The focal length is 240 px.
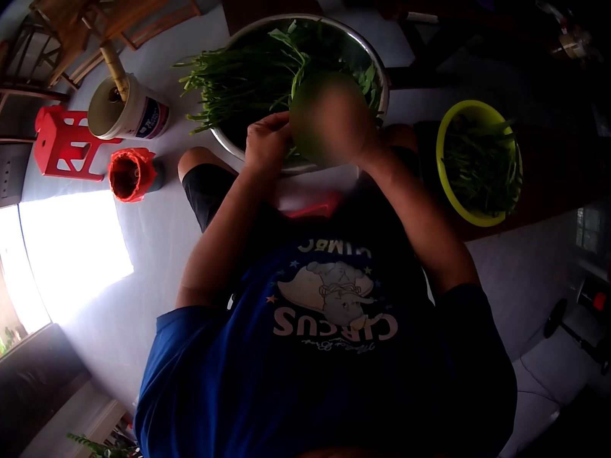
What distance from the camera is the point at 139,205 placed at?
3.619ft

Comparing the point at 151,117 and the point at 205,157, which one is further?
the point at 151,117

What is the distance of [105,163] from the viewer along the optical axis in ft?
3.53

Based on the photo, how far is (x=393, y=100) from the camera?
2.991 ft

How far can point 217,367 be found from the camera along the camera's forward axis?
0.594ft

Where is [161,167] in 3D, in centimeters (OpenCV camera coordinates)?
(-72.2, -31.9, 99.7)

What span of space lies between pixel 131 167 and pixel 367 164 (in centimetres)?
107.1

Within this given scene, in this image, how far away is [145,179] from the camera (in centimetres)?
83.8

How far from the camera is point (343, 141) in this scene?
13.01 inches

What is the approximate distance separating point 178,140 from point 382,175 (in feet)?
3.71

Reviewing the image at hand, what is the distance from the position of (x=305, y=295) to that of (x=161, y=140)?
1.19m

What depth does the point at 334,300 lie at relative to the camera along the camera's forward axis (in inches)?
11.62

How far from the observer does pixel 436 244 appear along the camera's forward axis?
317 millimetres

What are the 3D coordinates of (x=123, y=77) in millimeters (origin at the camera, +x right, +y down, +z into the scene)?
(-703, -614, 566)

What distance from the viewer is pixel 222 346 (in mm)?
205

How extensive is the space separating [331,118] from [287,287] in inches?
9.79

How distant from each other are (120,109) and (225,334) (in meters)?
1.18

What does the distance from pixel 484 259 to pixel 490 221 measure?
2.620 feet

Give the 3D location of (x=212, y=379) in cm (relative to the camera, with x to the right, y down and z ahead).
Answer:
(-8.2, 13.7, 16.8)
